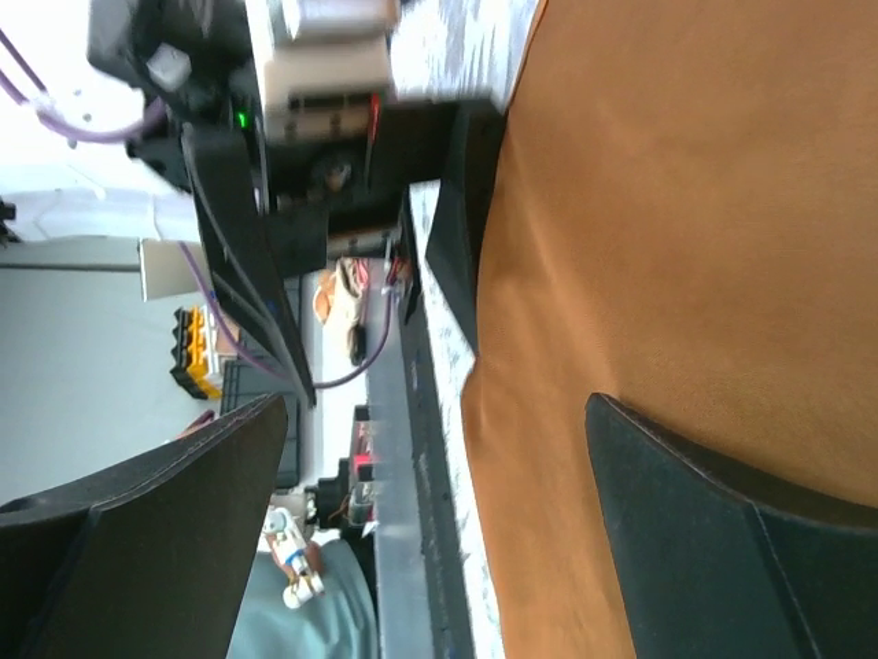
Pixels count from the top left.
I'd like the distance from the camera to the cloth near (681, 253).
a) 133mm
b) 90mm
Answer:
a
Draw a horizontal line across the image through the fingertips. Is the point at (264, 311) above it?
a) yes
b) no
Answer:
a
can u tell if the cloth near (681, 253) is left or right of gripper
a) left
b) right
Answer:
b
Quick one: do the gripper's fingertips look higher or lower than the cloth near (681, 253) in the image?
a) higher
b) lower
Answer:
b
